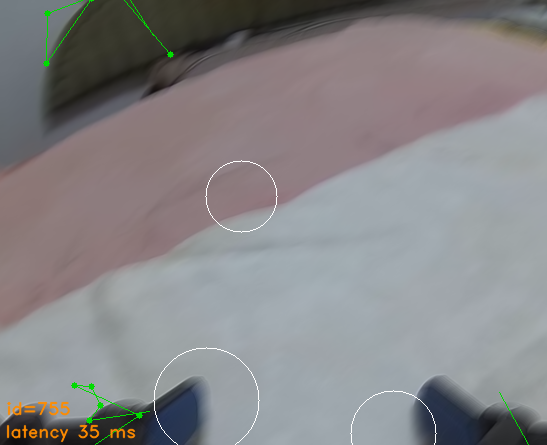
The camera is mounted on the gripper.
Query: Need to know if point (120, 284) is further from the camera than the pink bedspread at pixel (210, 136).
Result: no
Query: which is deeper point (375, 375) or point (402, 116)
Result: point (402, 116)
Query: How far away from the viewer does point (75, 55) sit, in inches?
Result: 45.1 inches
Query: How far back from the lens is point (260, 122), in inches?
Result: 16.3 inches
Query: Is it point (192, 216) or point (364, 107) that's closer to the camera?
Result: point (192, 216)
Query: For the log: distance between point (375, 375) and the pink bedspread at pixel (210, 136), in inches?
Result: 12.6 inches
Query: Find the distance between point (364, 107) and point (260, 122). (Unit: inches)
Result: 4.0 inches
